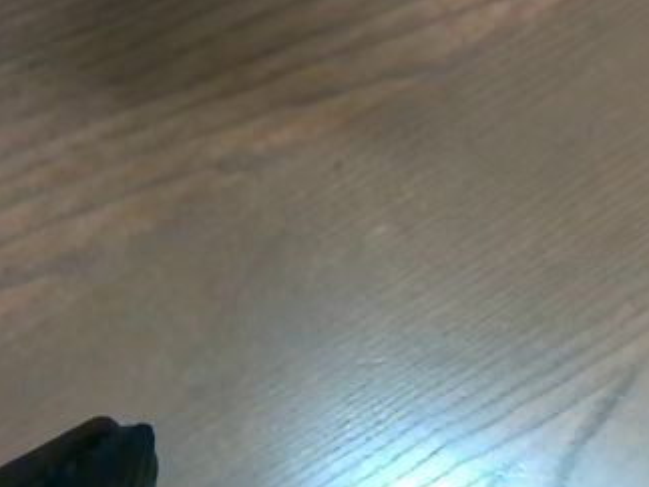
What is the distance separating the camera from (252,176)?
310 millimetres

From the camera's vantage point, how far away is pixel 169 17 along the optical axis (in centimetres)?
31.3

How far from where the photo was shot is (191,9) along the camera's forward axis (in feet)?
1.029

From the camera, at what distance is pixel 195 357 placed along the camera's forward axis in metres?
0.306

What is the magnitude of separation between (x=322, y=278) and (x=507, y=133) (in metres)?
0.114

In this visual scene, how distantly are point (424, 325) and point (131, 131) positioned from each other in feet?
0.520

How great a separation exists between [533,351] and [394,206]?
9.8cm

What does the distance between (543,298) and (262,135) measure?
155mm

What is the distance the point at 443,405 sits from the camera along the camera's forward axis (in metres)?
0.306

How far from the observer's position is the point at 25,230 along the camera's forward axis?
30.8 cm

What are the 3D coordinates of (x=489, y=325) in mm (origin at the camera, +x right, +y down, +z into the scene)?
(80, 39, 308)

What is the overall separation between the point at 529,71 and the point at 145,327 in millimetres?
217

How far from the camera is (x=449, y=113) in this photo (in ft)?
1.027

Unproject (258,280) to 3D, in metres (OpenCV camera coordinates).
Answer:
(-0.028, 0.017, 0.308)

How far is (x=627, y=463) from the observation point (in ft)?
1.001

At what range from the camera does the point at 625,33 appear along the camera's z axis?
0.316 meters

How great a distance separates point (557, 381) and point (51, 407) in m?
0.227

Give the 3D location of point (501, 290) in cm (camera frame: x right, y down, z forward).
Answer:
(8.6, 2.3, 30.9)
